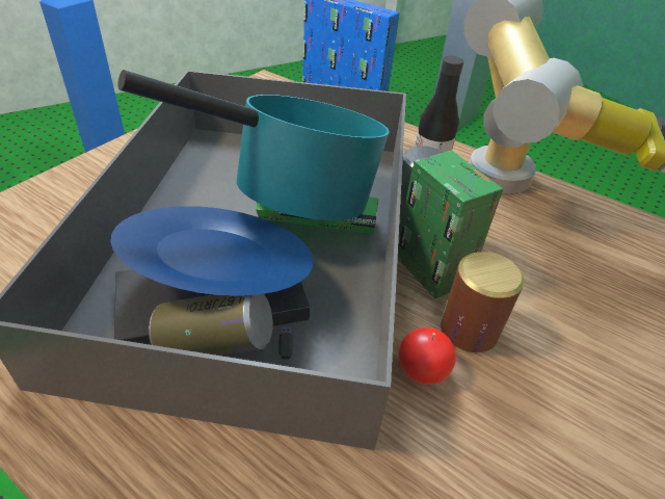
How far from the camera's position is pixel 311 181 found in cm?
64.1

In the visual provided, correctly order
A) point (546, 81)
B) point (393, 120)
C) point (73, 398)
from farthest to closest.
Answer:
point (393, 120) > point (546, 81) > point (73, 398)

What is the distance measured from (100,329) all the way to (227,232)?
0.199 meters

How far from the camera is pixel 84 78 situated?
185.9 centimetres

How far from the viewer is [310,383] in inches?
18.54

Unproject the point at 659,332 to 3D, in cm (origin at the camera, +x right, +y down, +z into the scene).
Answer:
(43.0, 10.9, 68.8)

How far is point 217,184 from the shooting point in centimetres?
86.5

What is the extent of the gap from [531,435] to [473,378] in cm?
8.5

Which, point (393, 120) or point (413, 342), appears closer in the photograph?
point (413, 342)

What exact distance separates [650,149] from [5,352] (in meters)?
0.802

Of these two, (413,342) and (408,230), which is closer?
(413,342)

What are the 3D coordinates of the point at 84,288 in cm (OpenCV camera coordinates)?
(-32.7, 5.1, 66.0)

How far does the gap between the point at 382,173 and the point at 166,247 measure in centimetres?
45.3

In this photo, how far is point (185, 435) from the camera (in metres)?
0.535

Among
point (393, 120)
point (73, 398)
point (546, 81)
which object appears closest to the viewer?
point (73, 398)

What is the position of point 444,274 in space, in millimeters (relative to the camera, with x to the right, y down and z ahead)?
(147, 33, 675)

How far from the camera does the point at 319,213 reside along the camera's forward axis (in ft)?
2.182

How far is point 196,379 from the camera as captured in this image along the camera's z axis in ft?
1.622

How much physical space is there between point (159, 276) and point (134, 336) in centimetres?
11.7

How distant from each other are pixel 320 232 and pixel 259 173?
0.168 meters

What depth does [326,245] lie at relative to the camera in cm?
76.7

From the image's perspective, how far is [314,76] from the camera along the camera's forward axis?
251.9cm
